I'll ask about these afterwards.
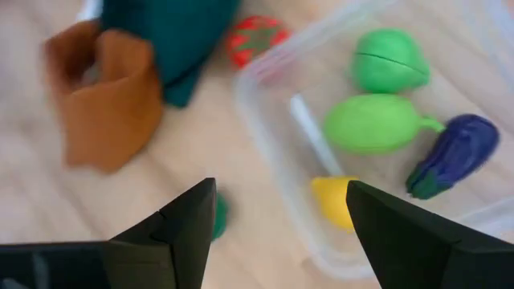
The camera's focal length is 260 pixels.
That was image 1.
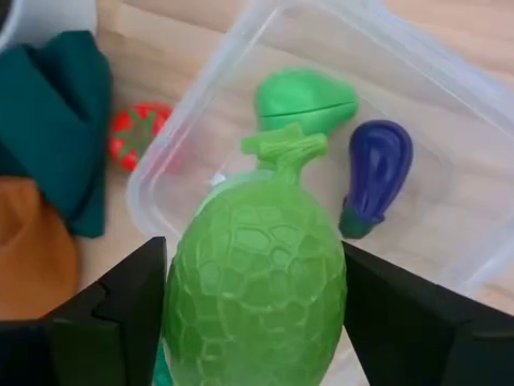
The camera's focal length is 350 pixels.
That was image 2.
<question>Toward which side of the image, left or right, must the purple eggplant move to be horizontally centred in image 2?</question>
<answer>left</answer>
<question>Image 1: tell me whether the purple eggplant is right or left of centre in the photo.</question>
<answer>right</answer>
